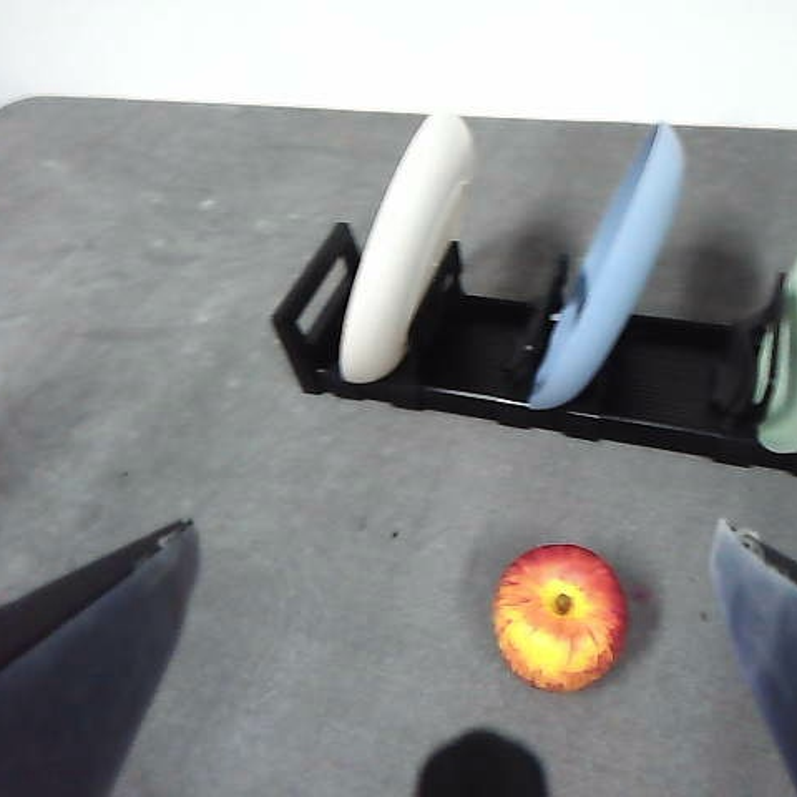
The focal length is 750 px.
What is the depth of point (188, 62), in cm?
89.7
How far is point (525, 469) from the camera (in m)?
0.515
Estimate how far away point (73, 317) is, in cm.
68.1
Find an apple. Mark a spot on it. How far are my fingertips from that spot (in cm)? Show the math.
Where the fingertips would meet: at (472, 540), depth: about 13.4 cm
Apple: at (562, 618), depth: about 37.7 cm
Ahead = object depth - fingertip depth = 37.7 - 13.4 = 24.3 cm
Right of the fingertips: about 4.5 cm
Down from the fingertips: about 8.6 cm
Straight-line distance = sqrt(ahead^2 + right^2 + down^2) = sqrt(24.3^2 + 4.5^2 + 8.6^2) = 26.2 cm
